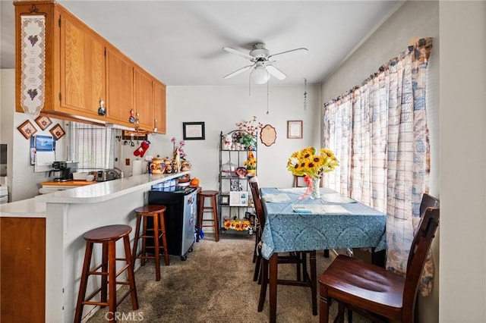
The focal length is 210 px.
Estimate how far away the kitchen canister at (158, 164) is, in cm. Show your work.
Edge pixels: (157, 157), (157, 174)
Physical span: about 25.9 cm
Span in the image = 174 - 157 = 17 px
Distance = focal length * physical span / span in the image = 210 * 25.9 / 17 = 319.9 cm
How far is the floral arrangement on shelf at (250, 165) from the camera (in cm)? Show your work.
Edge pixels: (250, 151), (250, 176)
Physical span: about 42.0 cm
Span in the image = 176 - 151 = 25 px
Distance = focal length * physical span / span in the image = 210 * 42.0 / 25 = 352.8 cm
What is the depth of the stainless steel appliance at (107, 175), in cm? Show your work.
Edge pixels: (95, 177), (119, 174)
Physical span: about 40.6 cm
Span in the image = sqrt((119 - 95)^2 + (177 - 174)^2) = 24 px
Distance = focal length * physical span / span in the image = 210 * 40.6 / 24 = 355.2 cm
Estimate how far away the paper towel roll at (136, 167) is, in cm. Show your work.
Edge pixels: (137, 159), (136, 175)
Physical span: about 24.7 cm
Span in the image = sqrt((137 - 136)^2 + (175 - 159)^2) = 16 px
Distance = focal length * physical span / span in the image = 210 * 24.7 / 16 = 324.2 cm
